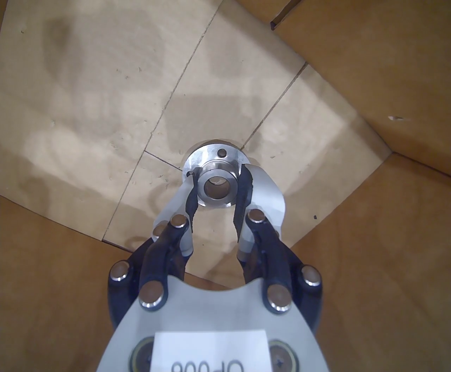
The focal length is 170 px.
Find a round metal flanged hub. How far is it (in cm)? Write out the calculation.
Position in the image: (220, 162)
Edges: (201, 205), (224, 143)
Size in the image = √((224 - 201)² + (205 - 143)²) = 66 px
Actual size ≈ 5.1 cm
Distance from the camera = focal length × actual size / size in the image = 170 × 5.1 / 66 = 13.1 cm
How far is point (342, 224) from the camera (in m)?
0.145
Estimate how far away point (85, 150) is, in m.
0.122
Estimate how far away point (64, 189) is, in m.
0.134
